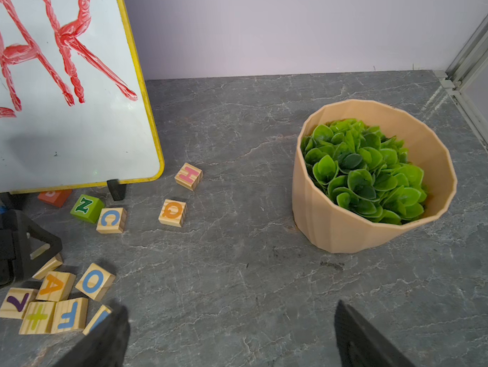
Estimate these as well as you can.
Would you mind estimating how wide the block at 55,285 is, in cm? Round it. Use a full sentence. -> The physical width of the block at 55,285 comes out to 3 cm.
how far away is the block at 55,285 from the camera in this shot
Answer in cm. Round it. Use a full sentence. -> The distance from the camera to the block at 55,285 is 28 cm.
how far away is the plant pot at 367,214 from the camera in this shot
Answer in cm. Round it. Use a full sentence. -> Measured from the camera, the plant pot at 367,214 is 20 cm away.
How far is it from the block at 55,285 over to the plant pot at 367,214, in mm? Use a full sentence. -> Measured in 3D, the distance from the block at 55,285 to the plant pot at 367,214 is 342 mm.
